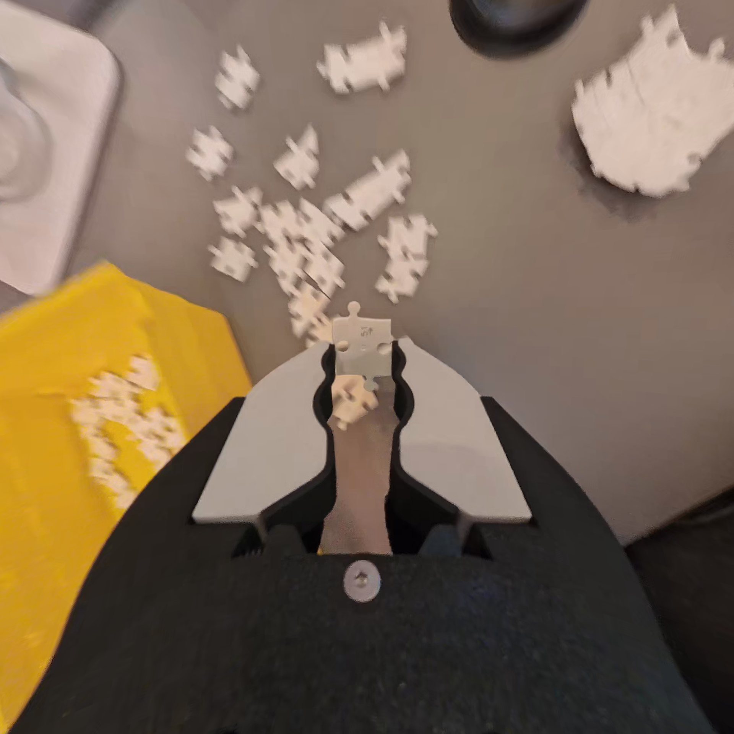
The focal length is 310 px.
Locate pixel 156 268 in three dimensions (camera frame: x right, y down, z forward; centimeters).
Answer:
(-18.3, -8.6, 26.9)

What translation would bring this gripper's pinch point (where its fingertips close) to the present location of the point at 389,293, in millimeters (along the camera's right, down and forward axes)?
(19, -47, 92)

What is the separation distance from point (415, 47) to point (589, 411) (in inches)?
11.38

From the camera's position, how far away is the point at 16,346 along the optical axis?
0.194m

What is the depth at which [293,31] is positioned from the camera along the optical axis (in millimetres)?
234

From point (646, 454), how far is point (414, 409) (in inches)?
8.95

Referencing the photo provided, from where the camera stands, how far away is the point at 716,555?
211 mm

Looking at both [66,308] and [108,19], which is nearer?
[66,308]

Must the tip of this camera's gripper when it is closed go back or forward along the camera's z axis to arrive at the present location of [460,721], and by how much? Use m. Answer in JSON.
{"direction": "back", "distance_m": 0.106}

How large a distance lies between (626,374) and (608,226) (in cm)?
10.2

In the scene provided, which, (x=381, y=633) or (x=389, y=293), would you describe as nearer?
(x=381, y=633)

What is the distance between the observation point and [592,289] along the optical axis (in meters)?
0.214

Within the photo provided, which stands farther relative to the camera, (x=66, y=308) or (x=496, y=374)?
(x=496, y=374)

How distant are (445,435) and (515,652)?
44 mm

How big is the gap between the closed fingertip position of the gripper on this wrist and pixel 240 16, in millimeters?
297

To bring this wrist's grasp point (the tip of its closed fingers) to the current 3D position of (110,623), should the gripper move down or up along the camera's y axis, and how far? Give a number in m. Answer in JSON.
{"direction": "down", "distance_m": 0.049}

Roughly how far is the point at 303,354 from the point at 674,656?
1.071 feet

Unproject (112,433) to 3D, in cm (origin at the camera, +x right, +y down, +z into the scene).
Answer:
(-23.5, 6.2, 28.5)

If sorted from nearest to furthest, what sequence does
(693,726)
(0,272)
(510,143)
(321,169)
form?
(693,726) → (510,143) → (321,169) → (0,272)

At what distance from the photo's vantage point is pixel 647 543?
0.751ft

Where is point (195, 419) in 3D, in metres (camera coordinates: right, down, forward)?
(-0.095, 0.029, 0.170)

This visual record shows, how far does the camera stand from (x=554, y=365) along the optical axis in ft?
0.729

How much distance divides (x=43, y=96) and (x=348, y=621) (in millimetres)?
450

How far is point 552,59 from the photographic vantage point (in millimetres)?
208

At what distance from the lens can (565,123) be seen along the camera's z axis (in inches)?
8.25

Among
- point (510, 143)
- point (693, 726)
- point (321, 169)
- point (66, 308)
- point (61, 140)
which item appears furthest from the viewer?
point (61, 140)

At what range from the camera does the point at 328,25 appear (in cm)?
23.0
